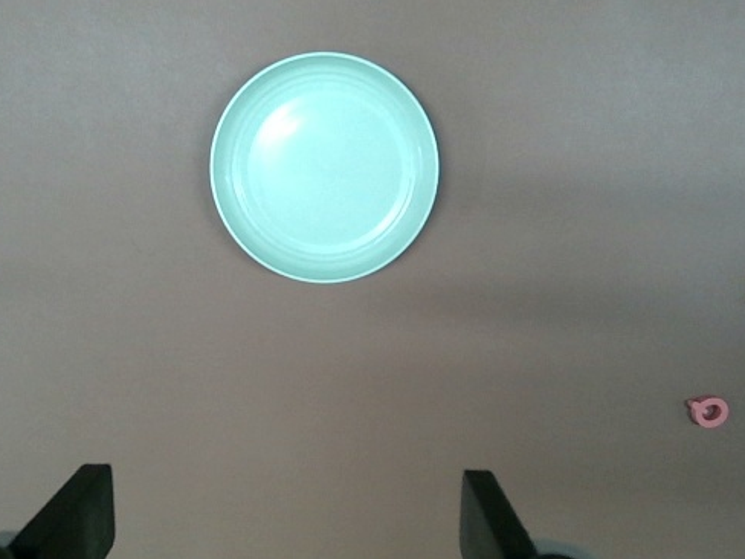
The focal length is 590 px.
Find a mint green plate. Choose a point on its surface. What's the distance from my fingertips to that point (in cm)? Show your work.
Where the fingertips would meet: pixel (288, 499), depth ≈ 16.4 cm
Mint green plate: pixel (325, 158), depth ≈ 53.4 cm
Ahead = object depth - fingertip depth = 53.4 - 16.4 = 37.0 cm
Right of the fingertips ≈ 1.1 cm
Down from the fingertips ≈ -16.8 cm
Distance = √(ahead² + right² + down²) = √(37.0² + 1.1² + (-16.8)²) = 40.7 cm
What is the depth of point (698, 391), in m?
0.591
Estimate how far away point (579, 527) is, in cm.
63.0
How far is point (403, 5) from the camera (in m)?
0.507
